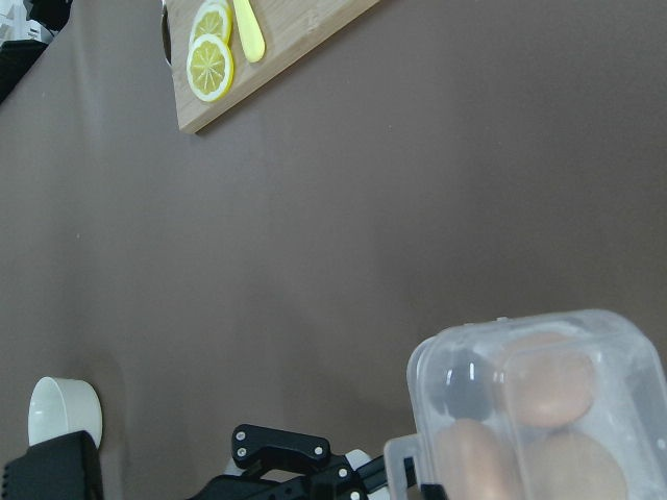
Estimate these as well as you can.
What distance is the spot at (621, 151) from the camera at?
25 cm.
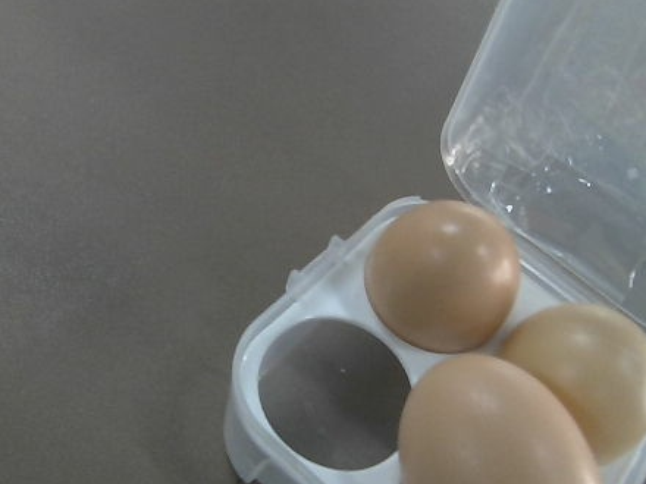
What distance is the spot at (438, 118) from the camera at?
30 cm.
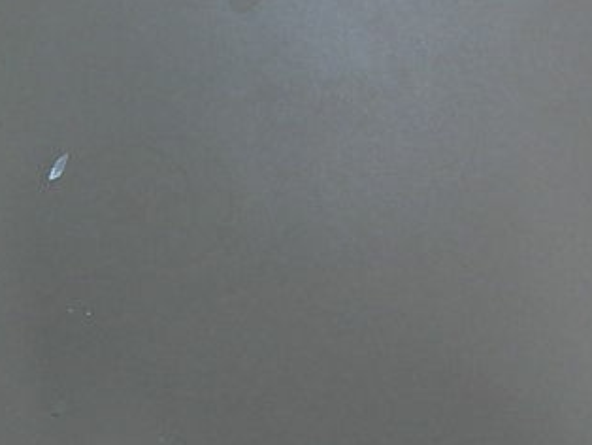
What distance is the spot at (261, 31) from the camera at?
39 cm.
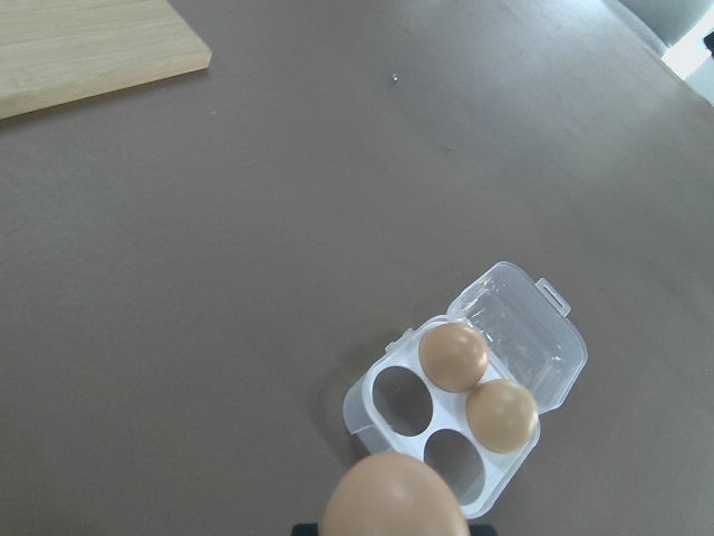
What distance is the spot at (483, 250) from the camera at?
46 cm.
